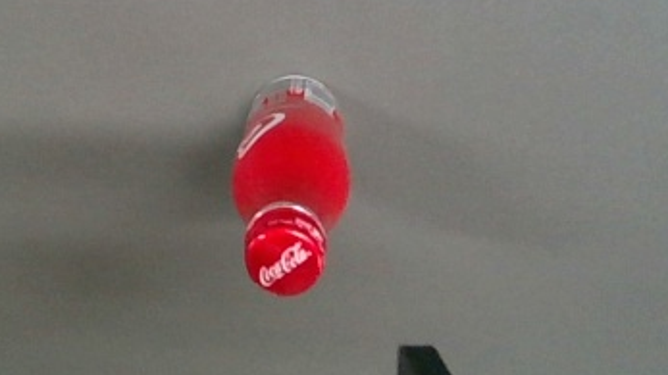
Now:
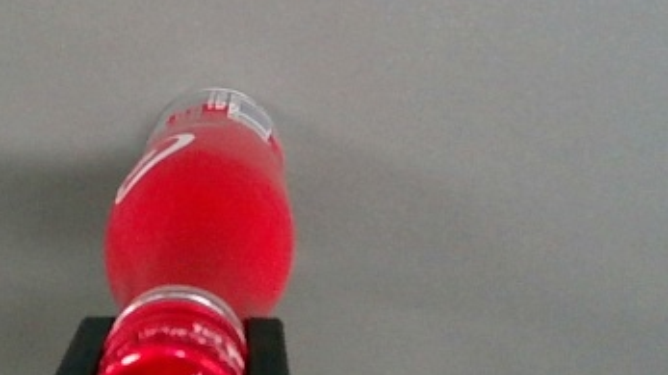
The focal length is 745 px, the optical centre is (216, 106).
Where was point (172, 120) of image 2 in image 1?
[266, 102]
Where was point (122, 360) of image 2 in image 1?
[258, 237]
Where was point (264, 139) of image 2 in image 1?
[330, 114]
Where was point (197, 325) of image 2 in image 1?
[298, 219]
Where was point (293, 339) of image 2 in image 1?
[352, 263]
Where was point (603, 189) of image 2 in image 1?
[586, 144]
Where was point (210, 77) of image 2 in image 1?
[285, 71]
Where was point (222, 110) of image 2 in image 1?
[300, 94]
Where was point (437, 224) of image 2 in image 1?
[459, 174]
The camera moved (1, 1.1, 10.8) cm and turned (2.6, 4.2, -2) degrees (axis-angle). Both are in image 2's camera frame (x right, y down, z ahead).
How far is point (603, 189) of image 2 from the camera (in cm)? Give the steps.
In image 1: (586, 144)
Lens distortion: small
Without the rotation = (586, 144) rotated by (-2.6, -4.2, 2) degrees = (519, 188)
Parallax in x = 519 − 603 = -84 px
Pixels from centre = 519 − 216 = 303 px
Depth = (focal length × move right − pixels from centre × move ahead) / parallax = (745 × 1 − 303 × 10.8) / (-84) = (745 − 3272.4) / (-84) = -2527.4 / (-84) = 30.1 cm
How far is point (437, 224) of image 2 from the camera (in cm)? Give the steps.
In image 1: (459, 174)
Lens distortion: small
Without the rotation = (459, 174) rotated by (-2.6, -4.2, 2) degrees = (398, 214)
Parallax in x = 398 − 437 = -39 px
Pixels from centre = 398 − 216 = 182 px
Depth = (focal length × move right − pixels from centre × move ahead) / parallax = (745 × 1 − 182 × 10.8) / (-39) = (745 − 1965.6) / (-39) = -1220.6 / (-39) = 31.3 cm
